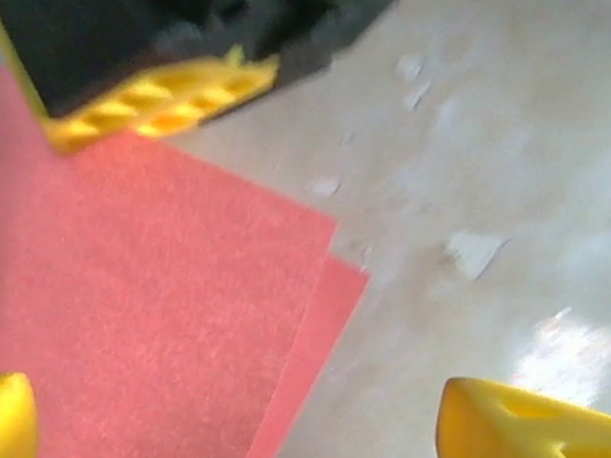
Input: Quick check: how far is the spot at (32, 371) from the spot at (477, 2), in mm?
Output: Roughly 168 mm.
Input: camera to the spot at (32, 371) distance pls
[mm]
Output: Roughly 147 mm.
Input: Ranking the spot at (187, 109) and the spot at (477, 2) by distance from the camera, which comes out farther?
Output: The spot at (477, 2).
